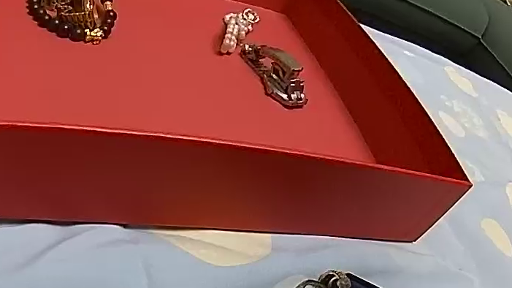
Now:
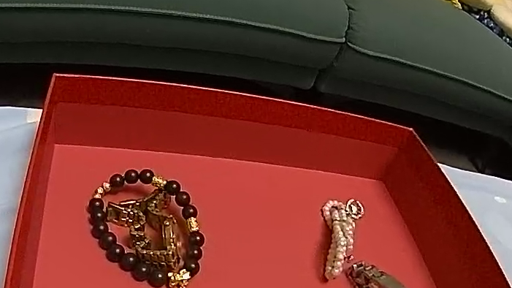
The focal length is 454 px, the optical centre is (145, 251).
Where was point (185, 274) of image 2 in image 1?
[99, 32]
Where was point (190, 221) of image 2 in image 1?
[107, 4]
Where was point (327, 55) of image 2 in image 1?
out of view
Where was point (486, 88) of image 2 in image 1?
[427, 8]
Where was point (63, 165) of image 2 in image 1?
out of view
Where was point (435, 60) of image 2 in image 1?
out of view
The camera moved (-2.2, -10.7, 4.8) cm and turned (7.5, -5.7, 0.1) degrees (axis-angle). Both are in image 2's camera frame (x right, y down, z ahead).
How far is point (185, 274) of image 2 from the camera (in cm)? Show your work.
Match in image 1: (99, 32)
Lens distortion: too large to triangulate
Depth ≈ 21.4 cm
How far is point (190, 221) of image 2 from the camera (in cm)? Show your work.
Match in image 1: (107, 4)
Lens distortion: too large to triangulate
Depth ≈ 22.9 cm
